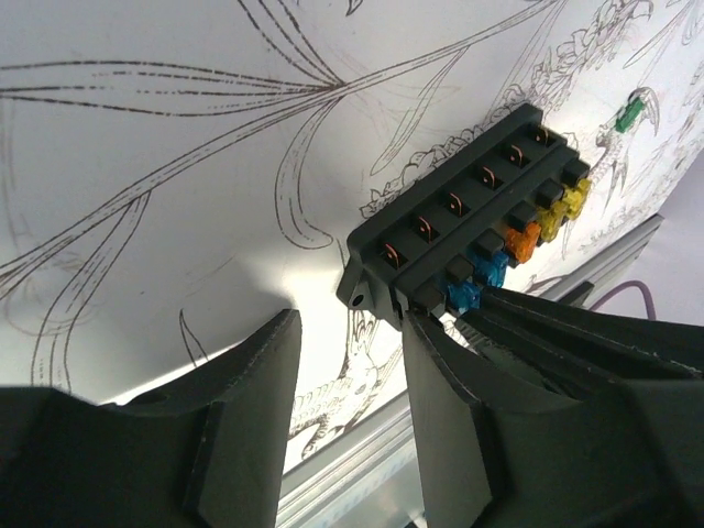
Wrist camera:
State whether the tiny green fuse near (627, 116) appears left or right of the gripper.
Right
From fingertips to the blue fuse near (463, 294), what's the distance?
4.5 centimeters
how far in front of the tool tip is the tiny green fuse near (627, 116), along the approach
14.0 centimeters
